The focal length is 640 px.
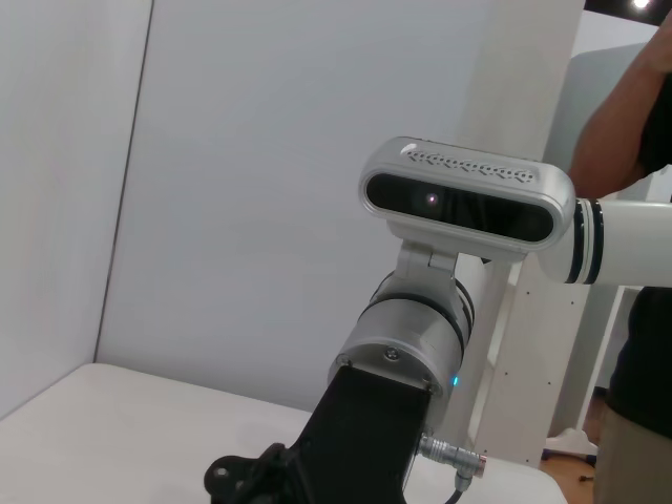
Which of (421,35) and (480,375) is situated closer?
(421,35)

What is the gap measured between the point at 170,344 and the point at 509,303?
1.122 meters

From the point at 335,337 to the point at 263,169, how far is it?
226 mm

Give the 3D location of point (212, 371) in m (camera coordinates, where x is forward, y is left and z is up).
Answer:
(0.811, 0.147, -0.147)

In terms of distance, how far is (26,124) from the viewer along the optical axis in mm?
541

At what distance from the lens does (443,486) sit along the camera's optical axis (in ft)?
2.247

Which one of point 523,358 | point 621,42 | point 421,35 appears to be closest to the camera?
point 421,35

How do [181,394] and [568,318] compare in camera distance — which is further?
[568,318]

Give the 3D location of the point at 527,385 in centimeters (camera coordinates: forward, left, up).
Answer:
(173.7, -53.6, -35.3)

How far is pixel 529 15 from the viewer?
5.150 ft

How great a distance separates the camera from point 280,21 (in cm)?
74.1

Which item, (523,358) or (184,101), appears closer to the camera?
(184,101)

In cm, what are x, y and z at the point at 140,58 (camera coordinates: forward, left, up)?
(74.5, 21.8, 22.8)

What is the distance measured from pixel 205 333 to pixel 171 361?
5.7cm

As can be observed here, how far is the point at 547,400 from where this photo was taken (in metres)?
1.763

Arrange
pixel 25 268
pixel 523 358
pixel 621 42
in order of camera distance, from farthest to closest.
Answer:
pixel 621 42
pixel 523 358
pixel 25 268

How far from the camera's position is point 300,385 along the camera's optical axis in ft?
2.653

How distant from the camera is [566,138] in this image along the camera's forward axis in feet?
8.434

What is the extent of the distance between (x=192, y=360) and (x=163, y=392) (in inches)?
2.40

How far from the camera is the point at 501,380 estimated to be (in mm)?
1714

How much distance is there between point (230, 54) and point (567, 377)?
230.1 cm

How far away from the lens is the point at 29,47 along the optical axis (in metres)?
0.520

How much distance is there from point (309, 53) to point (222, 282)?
0.967 ft
